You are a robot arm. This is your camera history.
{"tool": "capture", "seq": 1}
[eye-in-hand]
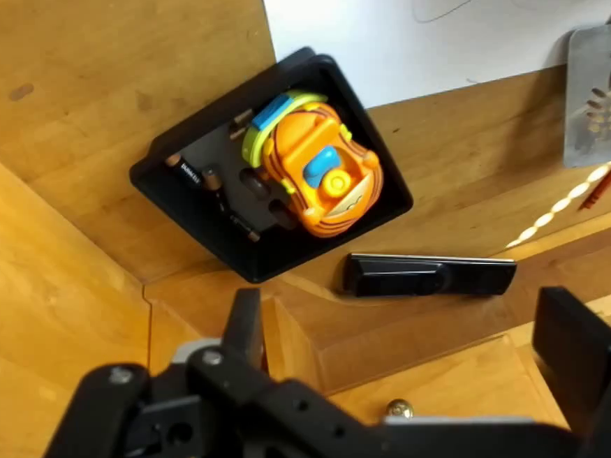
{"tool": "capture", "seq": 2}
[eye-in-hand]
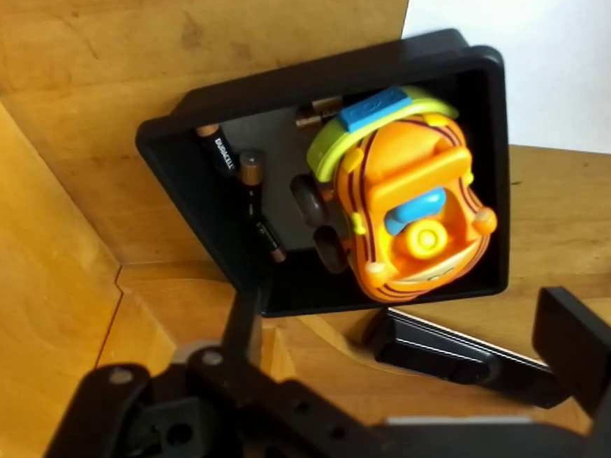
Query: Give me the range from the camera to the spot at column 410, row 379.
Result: Approximately 0.490 m
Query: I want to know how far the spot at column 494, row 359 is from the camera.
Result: Approximately 0.439 m
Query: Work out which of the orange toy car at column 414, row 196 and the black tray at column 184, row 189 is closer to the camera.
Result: The orange toy car
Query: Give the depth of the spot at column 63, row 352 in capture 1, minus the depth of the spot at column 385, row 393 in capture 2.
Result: -0.136 m
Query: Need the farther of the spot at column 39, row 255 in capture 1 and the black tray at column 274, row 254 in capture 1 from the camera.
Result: The black tray at column 274, row 254 in capture 1
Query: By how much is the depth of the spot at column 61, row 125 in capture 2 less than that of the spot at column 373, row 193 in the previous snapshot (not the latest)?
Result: 0.092 m
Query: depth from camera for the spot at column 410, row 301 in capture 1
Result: Approximately 0.609 m
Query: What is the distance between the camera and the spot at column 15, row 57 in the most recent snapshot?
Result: Approximately 0.275 m
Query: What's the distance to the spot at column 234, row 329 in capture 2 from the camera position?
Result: Approximately 0.129 m
